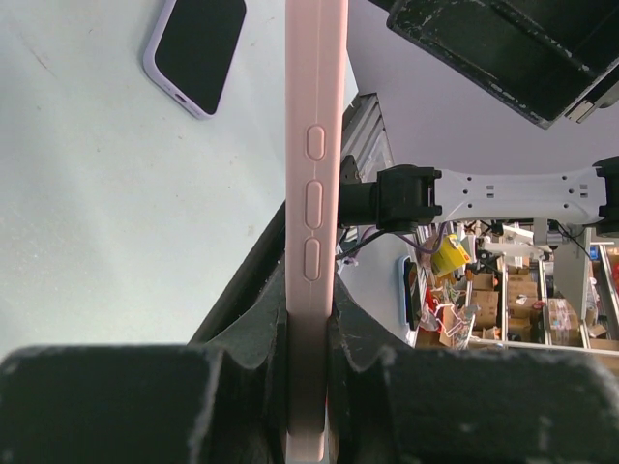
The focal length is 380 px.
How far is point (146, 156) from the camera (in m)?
0.289
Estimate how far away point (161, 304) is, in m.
0.296
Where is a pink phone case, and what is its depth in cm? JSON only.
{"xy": [316, 23], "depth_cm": 7.3}
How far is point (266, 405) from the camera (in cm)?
6.4
